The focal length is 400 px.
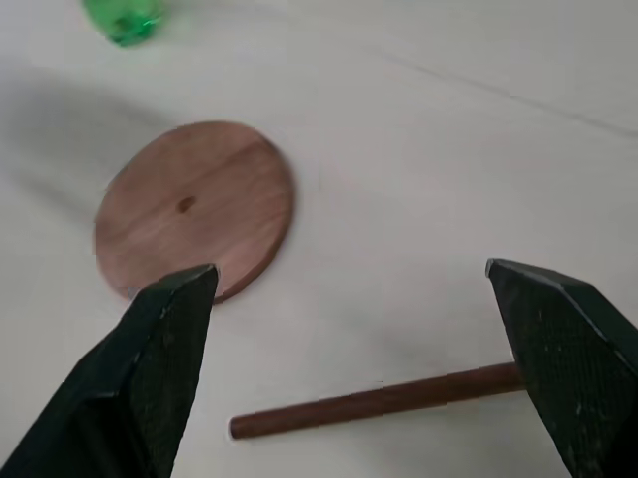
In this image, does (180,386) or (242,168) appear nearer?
(180,386)

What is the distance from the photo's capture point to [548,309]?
7.6 cm

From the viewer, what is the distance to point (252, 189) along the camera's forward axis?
0.259m

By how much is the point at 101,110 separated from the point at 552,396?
0.374m

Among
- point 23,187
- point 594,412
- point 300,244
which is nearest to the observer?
point 594,412

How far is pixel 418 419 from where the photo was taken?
7.08 inches

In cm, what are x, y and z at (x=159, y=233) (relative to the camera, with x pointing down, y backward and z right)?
(-0.4, -26.1, -10.2)

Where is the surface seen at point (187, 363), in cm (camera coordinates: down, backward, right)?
(2.4, -7.7, -2.5)

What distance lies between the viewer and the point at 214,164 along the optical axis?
27.4 cm

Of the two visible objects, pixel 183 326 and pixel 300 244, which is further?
pixel 300 244

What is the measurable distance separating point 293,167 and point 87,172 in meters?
0.170

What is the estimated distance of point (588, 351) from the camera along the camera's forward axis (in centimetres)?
6.5

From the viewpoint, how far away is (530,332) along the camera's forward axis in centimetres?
8.2

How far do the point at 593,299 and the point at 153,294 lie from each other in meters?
0.080

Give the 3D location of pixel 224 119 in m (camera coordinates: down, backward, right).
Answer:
(-0.091, -0.301, -0.068)

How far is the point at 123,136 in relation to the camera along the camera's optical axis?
0.317 metres

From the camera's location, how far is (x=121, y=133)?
0.319 meters

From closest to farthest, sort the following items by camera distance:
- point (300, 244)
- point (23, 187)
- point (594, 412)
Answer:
point (594, 412), point (300, 244), point (23, 187)

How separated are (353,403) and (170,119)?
0.252 metres

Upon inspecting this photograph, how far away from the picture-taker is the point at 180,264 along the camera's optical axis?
0.815 ft

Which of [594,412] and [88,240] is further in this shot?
[88,240]

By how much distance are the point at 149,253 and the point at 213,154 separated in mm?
81

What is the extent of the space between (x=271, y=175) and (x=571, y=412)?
0.218 m
